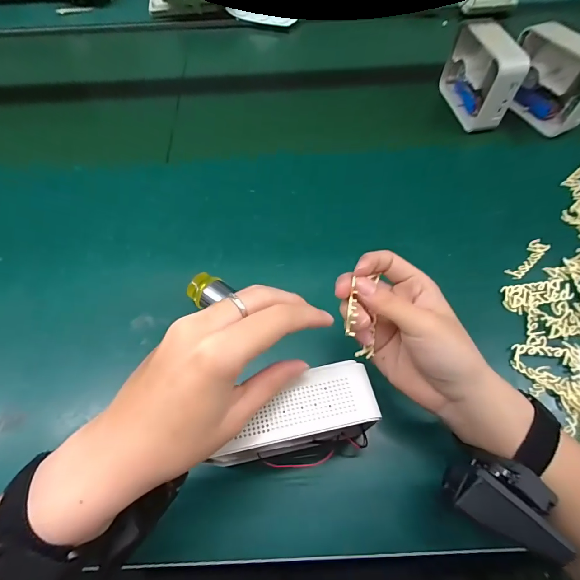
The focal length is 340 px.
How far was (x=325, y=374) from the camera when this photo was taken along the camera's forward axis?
9.20 inches

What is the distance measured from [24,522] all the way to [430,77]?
2.361 feet

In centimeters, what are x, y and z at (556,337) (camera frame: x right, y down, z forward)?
(26.0, 4.6, 33.5)

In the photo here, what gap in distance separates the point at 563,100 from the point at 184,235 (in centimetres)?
53.9

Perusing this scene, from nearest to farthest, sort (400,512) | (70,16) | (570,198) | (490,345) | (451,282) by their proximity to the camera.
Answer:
1. (400,512)
2. (490,345)
3. (451,282)
4. (570,198)
5. (70,16)

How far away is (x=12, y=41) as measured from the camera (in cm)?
68.7

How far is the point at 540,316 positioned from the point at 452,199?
17.7 centimetres

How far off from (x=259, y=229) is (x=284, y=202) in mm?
51

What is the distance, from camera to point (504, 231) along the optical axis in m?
0.402

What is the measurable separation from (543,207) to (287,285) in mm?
329

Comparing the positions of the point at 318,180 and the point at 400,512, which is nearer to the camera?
the point at 400,512

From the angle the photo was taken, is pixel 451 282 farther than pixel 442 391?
Yes

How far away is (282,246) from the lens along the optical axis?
41.2 cm

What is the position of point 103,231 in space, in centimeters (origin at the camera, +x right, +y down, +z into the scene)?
(-22.5, -7.0, 41.5)

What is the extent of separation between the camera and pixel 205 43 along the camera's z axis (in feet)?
2.331

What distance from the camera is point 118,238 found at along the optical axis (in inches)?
16.17

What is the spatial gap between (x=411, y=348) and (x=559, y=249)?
28.2 cm

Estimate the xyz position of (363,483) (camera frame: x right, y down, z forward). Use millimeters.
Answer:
(65, 170, 302)

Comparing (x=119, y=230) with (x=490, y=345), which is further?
(x=119, y=230)

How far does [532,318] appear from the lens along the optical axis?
13.58 inches

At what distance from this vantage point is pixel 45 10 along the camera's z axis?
710 mm

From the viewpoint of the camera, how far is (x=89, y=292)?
0.379 m

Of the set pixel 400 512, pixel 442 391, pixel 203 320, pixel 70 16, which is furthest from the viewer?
pixel 70 16
